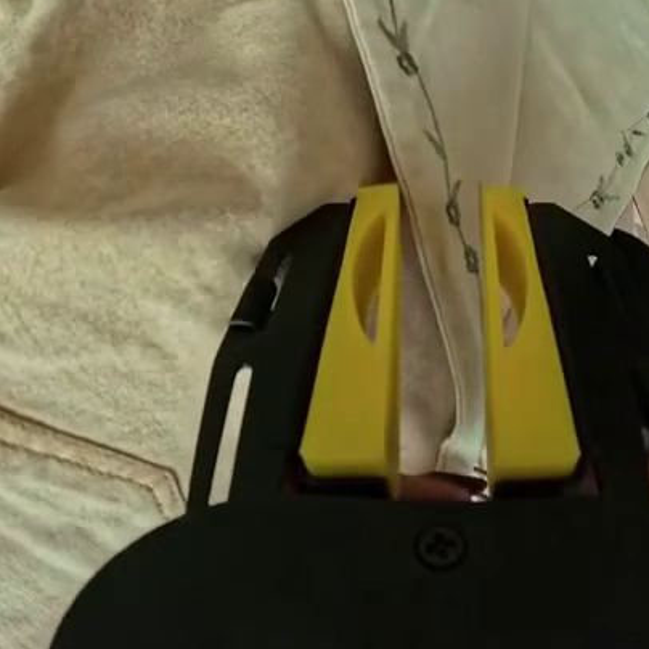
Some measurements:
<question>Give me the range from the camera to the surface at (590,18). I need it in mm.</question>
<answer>285 mm</answer>
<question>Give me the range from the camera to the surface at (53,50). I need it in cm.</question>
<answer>13.5 cm</answer>
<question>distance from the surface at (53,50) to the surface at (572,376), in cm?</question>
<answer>19.0 cm</answer>
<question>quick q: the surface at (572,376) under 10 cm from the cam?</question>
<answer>yes</answer>
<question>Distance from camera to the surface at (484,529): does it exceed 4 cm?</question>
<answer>yes</answer>
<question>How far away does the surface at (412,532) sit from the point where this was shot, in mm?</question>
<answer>57 mm</answer>
